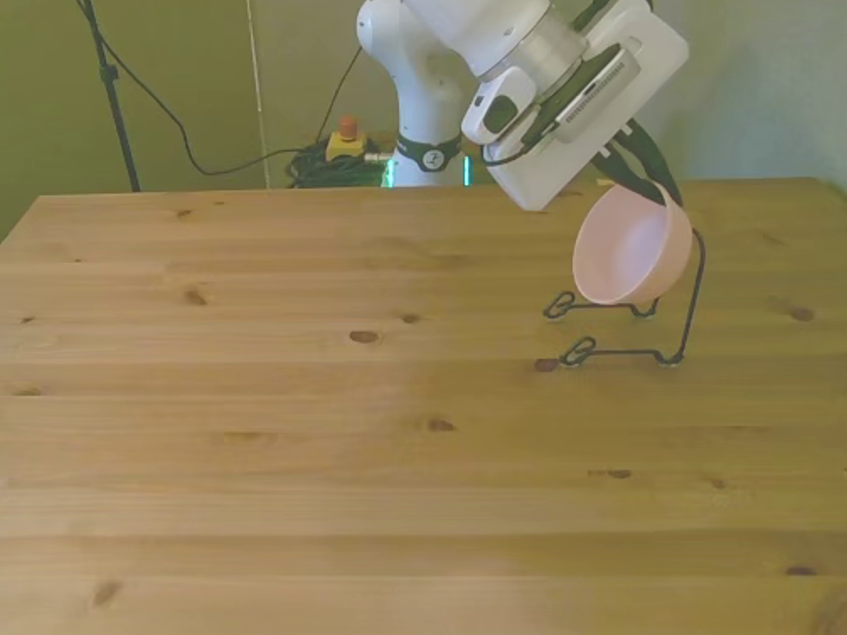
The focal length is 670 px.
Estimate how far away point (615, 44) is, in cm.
57.4
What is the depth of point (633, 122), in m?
0.595
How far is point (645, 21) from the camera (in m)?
0.569
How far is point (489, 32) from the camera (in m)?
0.553
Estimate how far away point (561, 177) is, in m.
0.599
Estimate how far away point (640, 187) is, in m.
0.609
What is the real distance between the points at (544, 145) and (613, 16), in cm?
12.2
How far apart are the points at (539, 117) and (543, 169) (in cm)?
4.7
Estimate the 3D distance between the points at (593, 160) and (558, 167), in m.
0.035
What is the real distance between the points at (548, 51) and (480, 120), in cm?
7.7
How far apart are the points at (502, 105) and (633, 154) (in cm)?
13.6
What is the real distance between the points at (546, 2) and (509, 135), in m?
0.113
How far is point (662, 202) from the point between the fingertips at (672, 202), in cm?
1.9
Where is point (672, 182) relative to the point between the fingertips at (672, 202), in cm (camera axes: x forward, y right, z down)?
-1.5, -0.8, -1.8
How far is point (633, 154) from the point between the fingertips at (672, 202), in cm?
6.6
